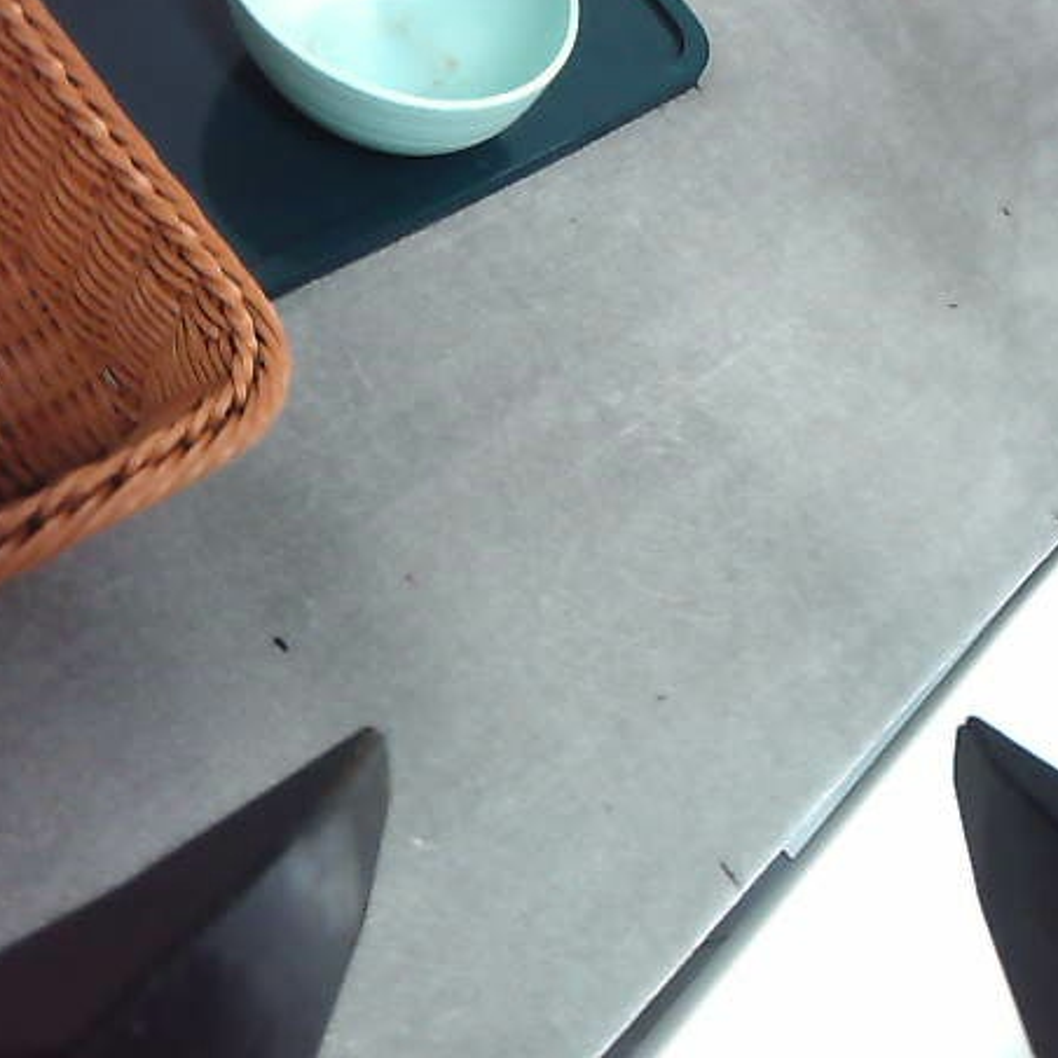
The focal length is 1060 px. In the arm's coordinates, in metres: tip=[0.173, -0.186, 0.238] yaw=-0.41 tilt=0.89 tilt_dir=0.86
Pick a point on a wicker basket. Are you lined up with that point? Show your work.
Wicker basket: at (120, 354)
Going straight down, the gripper lands at: (425, 932)
Offset right in the image ≈ -0.108 m
Offset up in the image ≈ 0.154 m
Image right, in the arm's axes = (cos(yaw), sin(yaw)) = (cos(-0.41), sin(-0.41)) = (0.917, -0.399)
Image up, in the arm's axes = (-sin(yaw), cos(yaw)) = (0.399, 0.917)
Move = offset right · image right + offset up · image up = -0.108 · (0.917, -0.399) + 0.154 · (0.399, 0.917) = (-0.038, 0.184) m
New position = tip + move = (0.173, -0.186) + (-0.038, 0.184) = (0.135, -0.002) m
Length of the move = √((-0.038)² + 0.184²) = 0.188 m
Lined up (within 0.02 m)? 0.188 ≥ 0.02, so no
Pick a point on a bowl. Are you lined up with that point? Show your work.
Bowl: at (410, 40)
Going straight down, the gripper lands at: (425, 932)
Offset right in the image ≈ -0.041 m
Offset up in the image ≈ 0.319 m
Image right, in the arm's axes = (cos(yaw), sin(yaw)) = (cos(-0.41), sin(-0.41)) = (0.917, -0.399)
Image up, in the arm's axes = (-sin(yaw), cos(yaw)) = (0.399, 0.917)
Move = offset right · image right + offset up · image up = -0.041 · (0.917, -0.399) + 0.319 · (0.399, 0.917) = (0.090, 0.309) m
New position = tip + move = (0.173, -0.186) + (0.090, 0.309) = (0.263, 0.123) m
Length of the move = √(0.090² + 0.309²) = 0.322 m
Lined up (within 0.02 m)? 0.322 ≥ 0.02, so no
